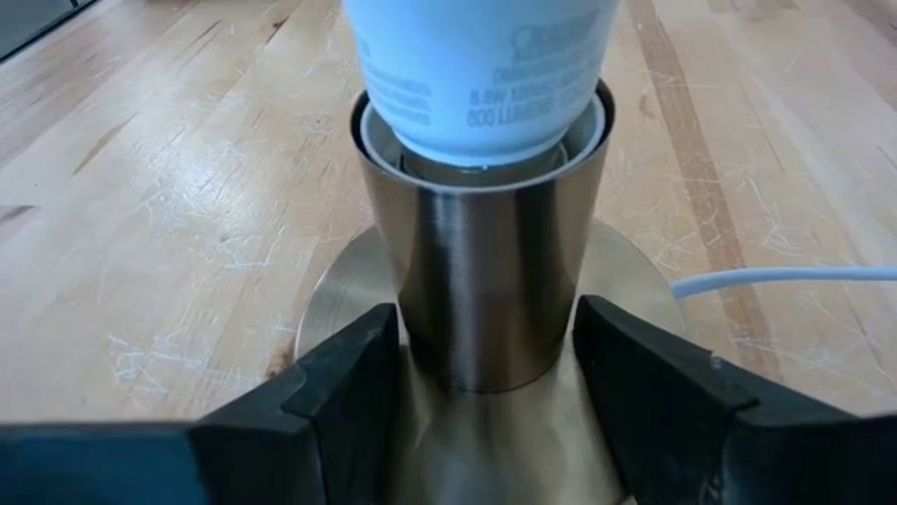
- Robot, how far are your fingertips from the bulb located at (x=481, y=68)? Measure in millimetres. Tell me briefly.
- Measured from the fingertips, the bulb located at (x=481, y=68) is 69 millimetres away.
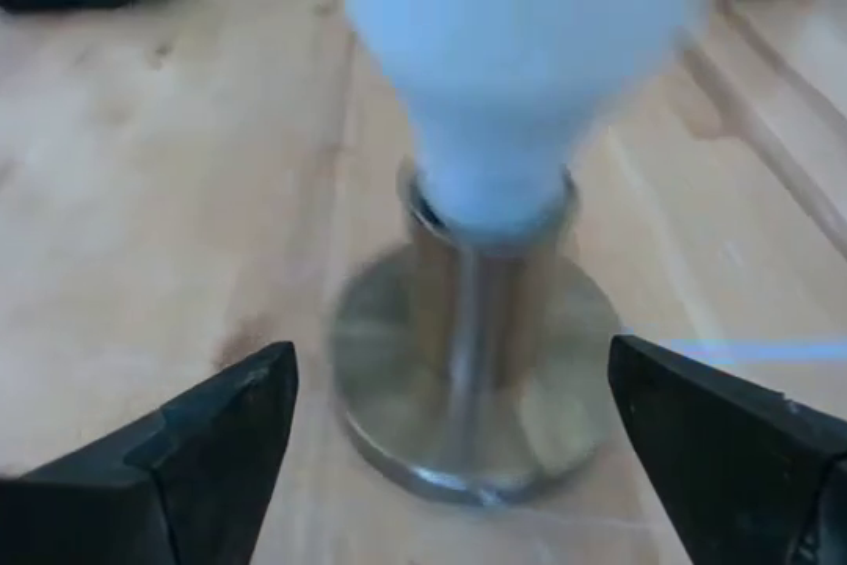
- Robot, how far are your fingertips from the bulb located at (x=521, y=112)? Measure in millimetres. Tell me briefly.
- Measured from the fingertips, the bulb located at (x=521, y=112) is 54 millimetres away.
